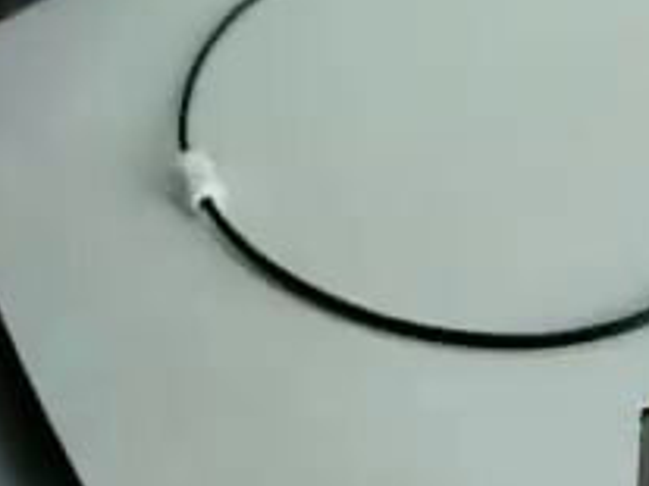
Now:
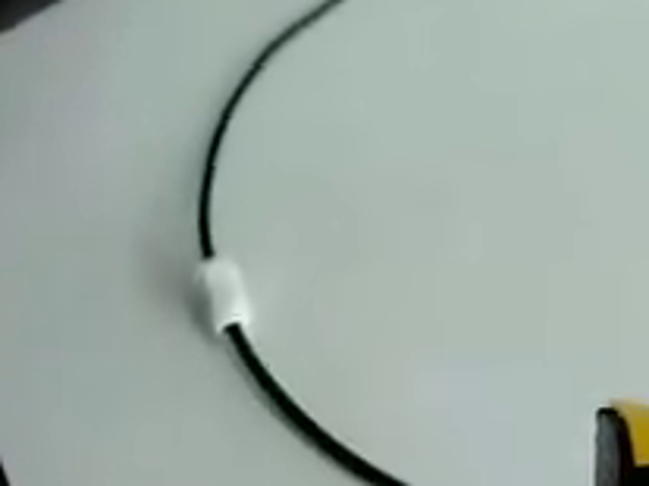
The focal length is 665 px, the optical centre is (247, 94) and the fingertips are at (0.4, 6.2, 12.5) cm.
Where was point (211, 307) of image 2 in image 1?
[188, 189]
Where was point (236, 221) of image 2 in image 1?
[213, 135]
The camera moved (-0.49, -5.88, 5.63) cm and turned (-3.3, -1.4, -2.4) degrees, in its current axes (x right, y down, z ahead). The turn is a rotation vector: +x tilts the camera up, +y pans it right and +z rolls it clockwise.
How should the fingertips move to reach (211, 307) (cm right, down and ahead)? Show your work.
Match in image 1: (188, 189)
Lens distortion: small
With the camera's turn undone = (188, 189) rotated by (3.3, 1.4, 2.4) degrees = (202, 148)
Disparity in y = 148 - 307 = -159 px
Pixels from centre = 148 - 94 = 54 px
Depth = (focal length × move down - pixels from centre × move ahead) / disparity = (665 × (-5.88) - 54 × 5.63) / (-159) = (-3910.2 - 304.02) / (-159) = -4214.22 / (-159) = 26.5 cm
Right of the camera ≈ -1.5 cm
Down from the camera ≈ 8.8 cm
Offset = (right, down, depth) - fingertips = (-1.5, 8.8, 26.5) - (0.4, 6.2, 12.5) = (-1.9, 2.6, 14.0) cm
If I closed now, would that point be between the fingertips? no
